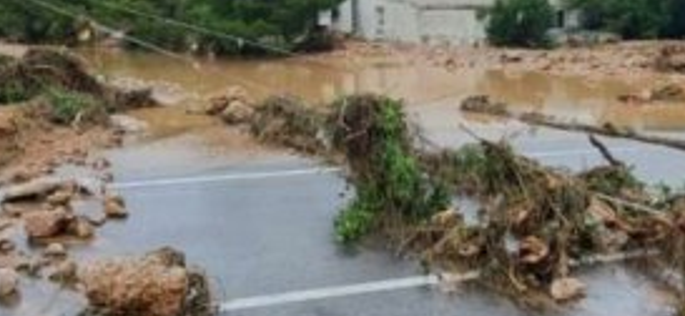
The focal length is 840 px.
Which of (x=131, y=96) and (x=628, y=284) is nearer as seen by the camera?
(x=628, y=284)

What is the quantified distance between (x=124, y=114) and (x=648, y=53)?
56.7ft

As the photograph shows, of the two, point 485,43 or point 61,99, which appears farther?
point 485,43

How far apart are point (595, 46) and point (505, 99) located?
14.3m

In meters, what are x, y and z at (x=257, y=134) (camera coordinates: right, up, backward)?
(-0.95, 0.27, -9.79)

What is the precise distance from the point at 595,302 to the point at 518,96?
1327cm

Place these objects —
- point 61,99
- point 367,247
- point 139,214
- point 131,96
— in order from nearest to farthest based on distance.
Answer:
point 367,247, point 139,214, point 61,99, point 131,96

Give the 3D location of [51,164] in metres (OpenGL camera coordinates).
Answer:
(-2.75, -0.07, -8.36)

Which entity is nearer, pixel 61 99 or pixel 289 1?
pixel 61 99

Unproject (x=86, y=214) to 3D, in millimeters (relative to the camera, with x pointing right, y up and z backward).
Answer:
(-1885, -426, -6485)

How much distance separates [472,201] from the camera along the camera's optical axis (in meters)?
6.14

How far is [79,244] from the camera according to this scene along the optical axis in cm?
583

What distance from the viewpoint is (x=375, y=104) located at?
6.21 metres

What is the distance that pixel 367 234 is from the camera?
580 centimetres

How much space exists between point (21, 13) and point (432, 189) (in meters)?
35.6

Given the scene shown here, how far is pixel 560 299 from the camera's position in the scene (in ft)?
14.8

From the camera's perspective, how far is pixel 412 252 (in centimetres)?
538

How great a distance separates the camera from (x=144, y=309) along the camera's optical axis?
14.7 feet

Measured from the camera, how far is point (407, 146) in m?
6.10

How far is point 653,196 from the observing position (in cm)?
556

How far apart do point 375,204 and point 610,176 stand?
1.66 meters

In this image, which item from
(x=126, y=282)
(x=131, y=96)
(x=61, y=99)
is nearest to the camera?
(x=126, y=282)

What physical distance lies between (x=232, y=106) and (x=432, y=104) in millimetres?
5325
